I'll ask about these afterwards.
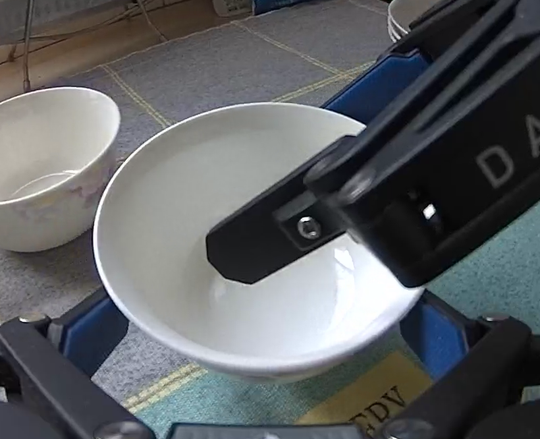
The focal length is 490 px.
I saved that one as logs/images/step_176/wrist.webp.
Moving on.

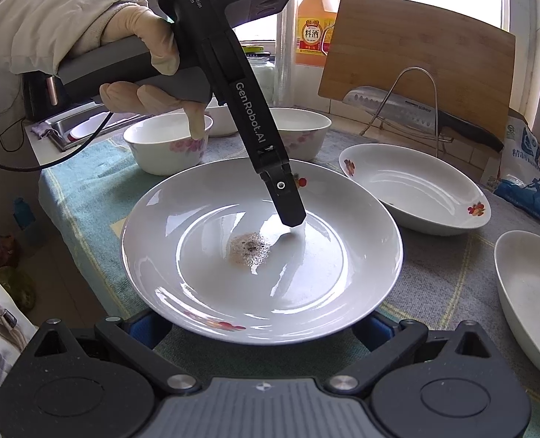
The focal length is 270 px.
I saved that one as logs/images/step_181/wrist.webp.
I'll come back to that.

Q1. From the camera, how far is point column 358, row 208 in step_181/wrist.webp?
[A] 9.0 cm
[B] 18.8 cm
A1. B

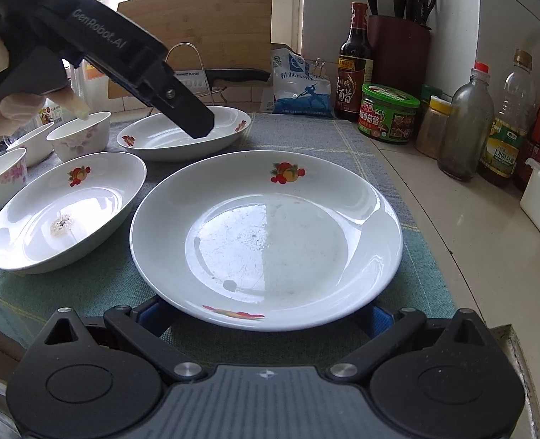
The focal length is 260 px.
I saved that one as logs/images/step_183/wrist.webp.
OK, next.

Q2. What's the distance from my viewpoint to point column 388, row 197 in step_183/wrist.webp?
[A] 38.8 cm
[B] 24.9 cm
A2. B

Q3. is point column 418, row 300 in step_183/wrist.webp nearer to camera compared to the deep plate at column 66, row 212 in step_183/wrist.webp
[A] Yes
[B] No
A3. A

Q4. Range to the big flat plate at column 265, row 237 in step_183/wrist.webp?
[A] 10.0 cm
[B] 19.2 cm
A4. B

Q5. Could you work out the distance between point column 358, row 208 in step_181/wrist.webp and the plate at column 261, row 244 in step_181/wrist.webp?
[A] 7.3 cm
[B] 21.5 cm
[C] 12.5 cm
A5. A

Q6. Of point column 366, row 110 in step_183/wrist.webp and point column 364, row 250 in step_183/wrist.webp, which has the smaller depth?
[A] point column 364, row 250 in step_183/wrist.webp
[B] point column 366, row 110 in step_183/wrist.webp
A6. A

